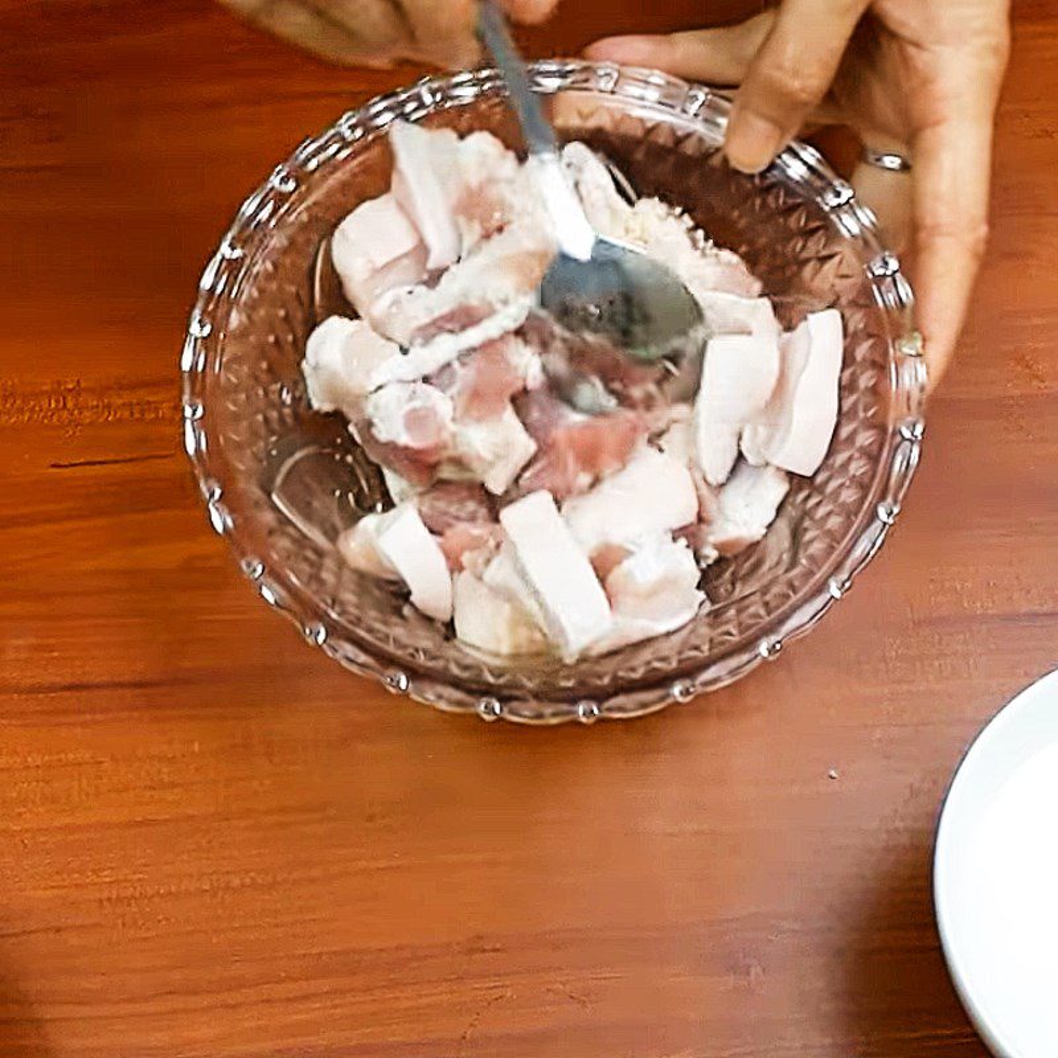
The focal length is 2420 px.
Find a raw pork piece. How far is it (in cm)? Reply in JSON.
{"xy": [474, 287], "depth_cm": 57.3}
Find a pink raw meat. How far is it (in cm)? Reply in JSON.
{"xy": [802, 398], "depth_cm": 55.7}
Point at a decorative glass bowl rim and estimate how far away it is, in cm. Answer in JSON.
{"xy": [646, 97], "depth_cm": 59.0}
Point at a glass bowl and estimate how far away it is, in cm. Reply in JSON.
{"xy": [324, 463], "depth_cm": 57.8}
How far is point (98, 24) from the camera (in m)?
0.636
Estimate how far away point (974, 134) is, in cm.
57.4
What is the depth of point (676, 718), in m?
0.574
